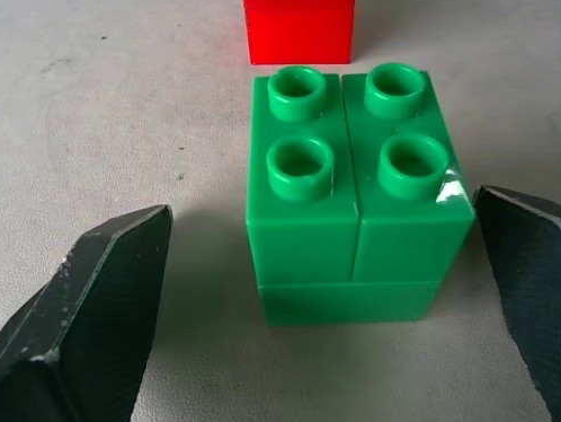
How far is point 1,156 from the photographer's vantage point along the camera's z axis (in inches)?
4.59

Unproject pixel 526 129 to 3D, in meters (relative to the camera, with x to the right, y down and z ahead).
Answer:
(0.062, -0.021, 0.110)

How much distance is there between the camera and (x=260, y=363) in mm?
86

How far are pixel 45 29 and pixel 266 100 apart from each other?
11.2 centimetres

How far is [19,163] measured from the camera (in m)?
0.115

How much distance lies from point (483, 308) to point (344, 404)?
1.35 inches

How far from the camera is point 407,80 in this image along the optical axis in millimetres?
79

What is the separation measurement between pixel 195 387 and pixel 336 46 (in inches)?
3.78

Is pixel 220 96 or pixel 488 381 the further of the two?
pixel 220 96

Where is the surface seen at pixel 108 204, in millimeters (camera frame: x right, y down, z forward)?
(-41, -2, 107)

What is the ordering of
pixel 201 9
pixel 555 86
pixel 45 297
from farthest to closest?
pixel 201 9, pixel 555 86, pixel 45 297

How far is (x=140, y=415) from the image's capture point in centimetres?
8.1

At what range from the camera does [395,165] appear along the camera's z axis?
70mm

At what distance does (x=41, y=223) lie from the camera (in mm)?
104

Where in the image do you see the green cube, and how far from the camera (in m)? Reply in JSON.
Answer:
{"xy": [356, 196], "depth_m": 0.067}

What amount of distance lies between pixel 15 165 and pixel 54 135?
0.041 ft

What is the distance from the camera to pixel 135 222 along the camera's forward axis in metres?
0.081

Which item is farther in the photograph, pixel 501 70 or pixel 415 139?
pixel 501 70
